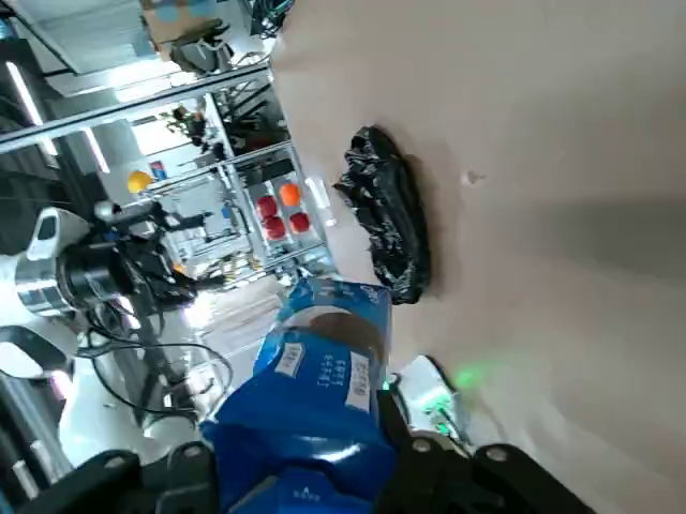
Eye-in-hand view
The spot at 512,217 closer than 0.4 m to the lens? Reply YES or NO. NO
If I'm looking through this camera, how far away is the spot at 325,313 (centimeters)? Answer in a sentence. The z-distance from the camera to the spot at 325,313 is 20.3 cm.
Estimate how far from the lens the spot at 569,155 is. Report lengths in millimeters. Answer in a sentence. From where the picture was taken, the spot at 569,155 is about 443 mm away.
